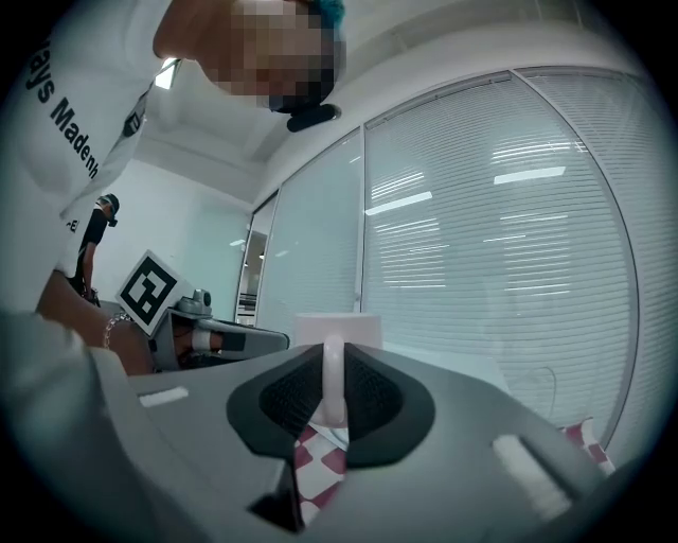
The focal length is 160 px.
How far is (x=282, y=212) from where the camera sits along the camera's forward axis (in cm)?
168.0

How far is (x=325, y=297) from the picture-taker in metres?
0.968

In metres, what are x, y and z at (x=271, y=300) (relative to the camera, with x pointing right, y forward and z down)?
(-0.641, 1.442, 0.295)

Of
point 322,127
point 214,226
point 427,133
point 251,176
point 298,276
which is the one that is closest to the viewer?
point 427,133

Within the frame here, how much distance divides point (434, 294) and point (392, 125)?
1158 millimetres

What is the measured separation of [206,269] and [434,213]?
2.901m

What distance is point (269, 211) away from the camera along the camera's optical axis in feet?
7.830

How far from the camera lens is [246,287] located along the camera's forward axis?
100.38 inches

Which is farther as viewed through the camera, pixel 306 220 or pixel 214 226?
pixel 214 226

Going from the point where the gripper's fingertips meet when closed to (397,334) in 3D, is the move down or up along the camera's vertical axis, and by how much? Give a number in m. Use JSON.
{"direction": "down", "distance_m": 0.226}

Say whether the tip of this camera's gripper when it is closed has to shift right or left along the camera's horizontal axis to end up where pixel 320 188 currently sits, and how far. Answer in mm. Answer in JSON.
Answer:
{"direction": "left", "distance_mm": 152}

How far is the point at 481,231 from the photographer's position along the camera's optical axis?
19.23 inches

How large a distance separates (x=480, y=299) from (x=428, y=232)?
0.343 meters

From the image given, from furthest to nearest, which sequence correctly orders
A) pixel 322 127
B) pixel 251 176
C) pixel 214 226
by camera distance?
pixel 251 176 > pixel 214 226 > pixel 322 127

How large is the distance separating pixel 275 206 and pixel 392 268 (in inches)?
68.03

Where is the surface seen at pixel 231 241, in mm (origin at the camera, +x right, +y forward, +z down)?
(-1825, 2398, -481)

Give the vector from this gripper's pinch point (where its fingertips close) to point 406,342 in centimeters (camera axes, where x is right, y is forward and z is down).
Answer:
(28.5, 49.6, 24.7)

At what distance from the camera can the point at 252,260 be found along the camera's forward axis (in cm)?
263.4

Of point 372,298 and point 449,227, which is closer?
point 449,227

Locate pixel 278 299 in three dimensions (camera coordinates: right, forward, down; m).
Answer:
(-0.542, 1.357, 0.266)

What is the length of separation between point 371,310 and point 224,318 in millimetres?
2593

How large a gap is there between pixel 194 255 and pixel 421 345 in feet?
9.606

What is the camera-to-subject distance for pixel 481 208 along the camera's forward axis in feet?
1.620

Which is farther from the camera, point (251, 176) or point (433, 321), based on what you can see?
point (251, 176)

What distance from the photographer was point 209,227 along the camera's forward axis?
211.4 centimetres

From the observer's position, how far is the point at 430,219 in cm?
64.0

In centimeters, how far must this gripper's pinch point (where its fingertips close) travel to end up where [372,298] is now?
67.9
